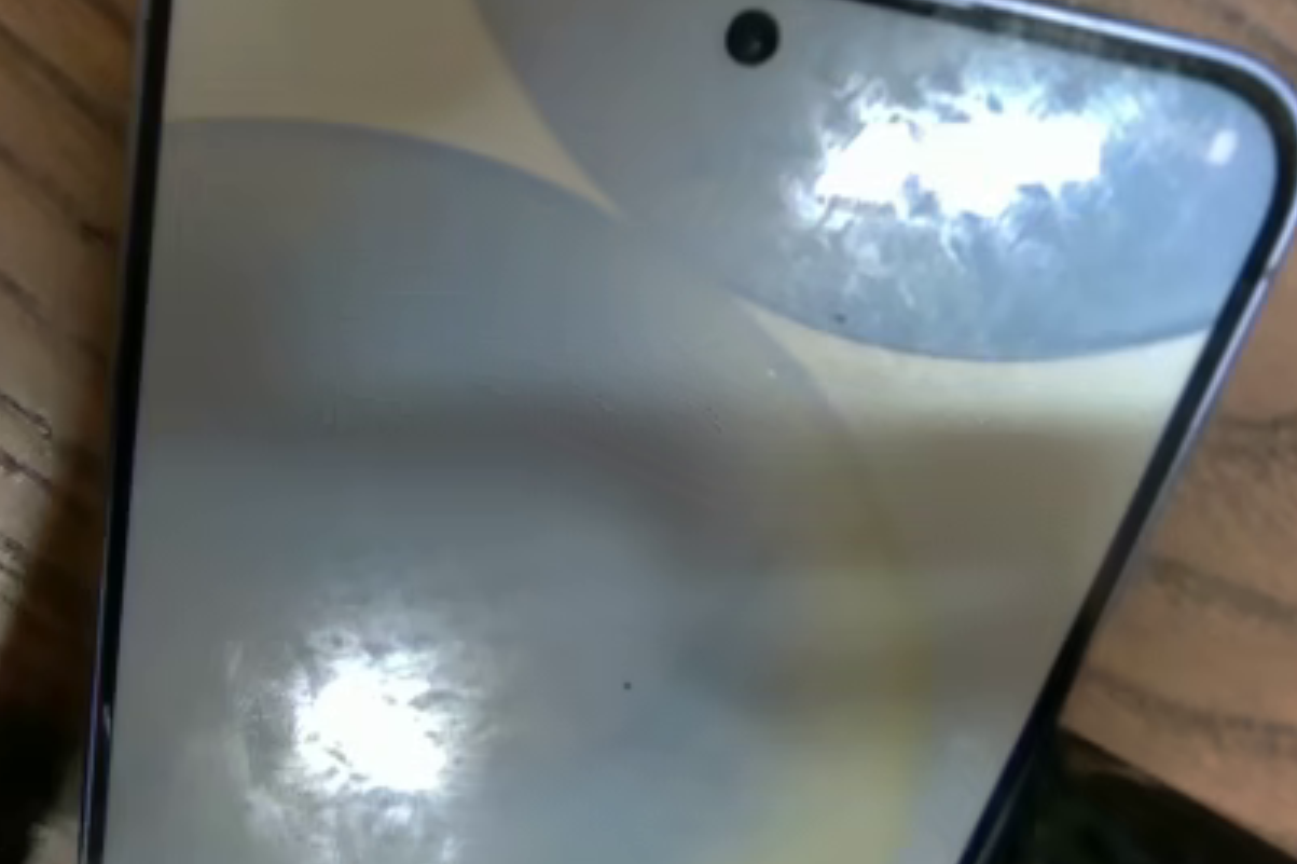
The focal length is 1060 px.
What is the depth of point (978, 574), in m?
0.084
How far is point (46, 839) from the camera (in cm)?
10.0
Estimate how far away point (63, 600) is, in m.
0.090
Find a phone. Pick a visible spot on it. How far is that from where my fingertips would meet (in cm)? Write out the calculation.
Where the fingertips would meet: at (509, 768), depth: about 9.5 cm
Phone: at (700, 266), depth: about 7.5 cm
Forward = object depth - fingertip depth = 7.5 - 9.5 = -2.0 cm
Right of the fingertips: about 1.4 cm
Down from the fingertips: about -4.3 cm
Straight-line distance = sqrt(forward^2 + right^2 + down^2) = sqrt((-2.0)^2 + 1.4^2 + (-4.3)^2) = 4.9 cm
